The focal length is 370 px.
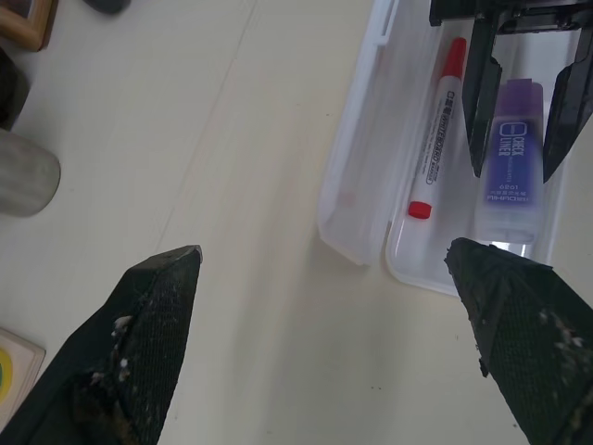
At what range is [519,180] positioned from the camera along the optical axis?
0.18 m

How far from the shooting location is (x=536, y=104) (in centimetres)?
19.0

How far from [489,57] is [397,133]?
3.00 inches

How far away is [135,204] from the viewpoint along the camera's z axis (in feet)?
1.03

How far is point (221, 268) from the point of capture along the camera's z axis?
0.27 m

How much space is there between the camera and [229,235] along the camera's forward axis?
0.28 m

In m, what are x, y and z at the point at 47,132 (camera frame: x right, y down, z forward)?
(-0.260, -0.095, 0.380)

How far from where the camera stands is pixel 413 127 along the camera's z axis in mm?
246

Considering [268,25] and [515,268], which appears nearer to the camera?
[515,268]

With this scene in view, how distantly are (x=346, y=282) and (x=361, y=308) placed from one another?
0.02 m

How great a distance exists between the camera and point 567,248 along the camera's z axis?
20.6cm

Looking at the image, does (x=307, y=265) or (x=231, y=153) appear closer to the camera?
(x=307, y=265)

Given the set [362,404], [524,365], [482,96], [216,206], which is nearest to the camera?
[524,365]

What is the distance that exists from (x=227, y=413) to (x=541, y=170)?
0.785 ft

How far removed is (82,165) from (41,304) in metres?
0.13

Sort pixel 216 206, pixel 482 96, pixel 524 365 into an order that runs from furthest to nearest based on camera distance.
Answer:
1. pixel 216 206
2. pixel 482 96
3. pixel 524 365

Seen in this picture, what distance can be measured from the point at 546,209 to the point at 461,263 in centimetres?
15.9

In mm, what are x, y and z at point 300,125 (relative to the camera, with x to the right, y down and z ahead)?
(3, -75, 284)

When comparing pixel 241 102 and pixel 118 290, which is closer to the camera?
pixel 118 290

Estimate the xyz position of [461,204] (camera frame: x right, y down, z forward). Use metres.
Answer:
(0.103, -0.012, 0.228)

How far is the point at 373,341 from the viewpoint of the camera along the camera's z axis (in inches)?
9.00

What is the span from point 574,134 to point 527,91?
0.04 metres

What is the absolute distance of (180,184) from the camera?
30.6 centimetres
